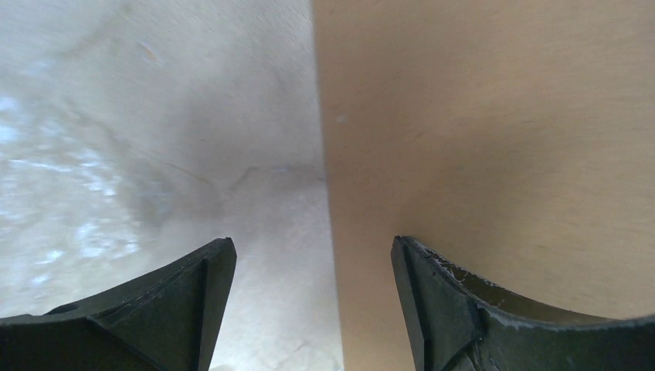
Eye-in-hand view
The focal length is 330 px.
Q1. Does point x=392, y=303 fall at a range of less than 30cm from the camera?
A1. yes

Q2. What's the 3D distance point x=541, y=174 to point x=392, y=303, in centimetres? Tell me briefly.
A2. approx 9.9cm

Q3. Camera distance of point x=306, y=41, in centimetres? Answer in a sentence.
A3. The depth is 15.2cm.

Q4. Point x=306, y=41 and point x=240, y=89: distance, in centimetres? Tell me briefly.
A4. Approximately 3.8cm.

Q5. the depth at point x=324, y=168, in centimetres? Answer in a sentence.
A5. Point x=324, y=168 sits about 17.7cm away.

